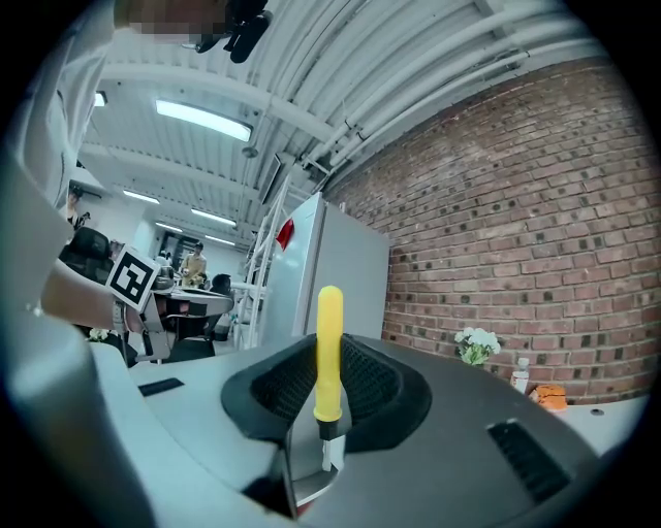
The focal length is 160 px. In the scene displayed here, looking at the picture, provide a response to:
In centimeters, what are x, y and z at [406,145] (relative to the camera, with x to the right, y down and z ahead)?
(64.0, -94.9, 103.8)

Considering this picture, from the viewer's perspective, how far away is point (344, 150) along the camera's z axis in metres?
1.37

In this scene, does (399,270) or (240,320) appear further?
(240,320)

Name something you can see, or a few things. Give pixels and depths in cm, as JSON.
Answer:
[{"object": "screwdriver", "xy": [329, 356], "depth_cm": 10.2}]

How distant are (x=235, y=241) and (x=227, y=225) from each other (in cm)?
50.0

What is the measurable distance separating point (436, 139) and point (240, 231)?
4410 mm

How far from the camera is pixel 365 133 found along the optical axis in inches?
44.86

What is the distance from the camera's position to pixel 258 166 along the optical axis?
2.19m

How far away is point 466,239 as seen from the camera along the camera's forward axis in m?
0.60

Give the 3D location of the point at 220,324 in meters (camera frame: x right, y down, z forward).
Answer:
(-1.893, 1.119, 2.289)

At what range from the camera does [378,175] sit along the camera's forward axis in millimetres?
1263

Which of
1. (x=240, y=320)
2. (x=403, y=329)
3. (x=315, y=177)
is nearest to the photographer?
(x=403, y=329)

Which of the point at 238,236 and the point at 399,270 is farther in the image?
the point at 238,236

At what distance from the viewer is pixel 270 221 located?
1809 mm

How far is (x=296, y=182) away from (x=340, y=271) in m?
1.86

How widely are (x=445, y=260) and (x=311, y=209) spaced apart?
700 mm

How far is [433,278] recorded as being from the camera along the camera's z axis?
71.2cm

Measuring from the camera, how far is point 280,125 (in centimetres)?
148.6
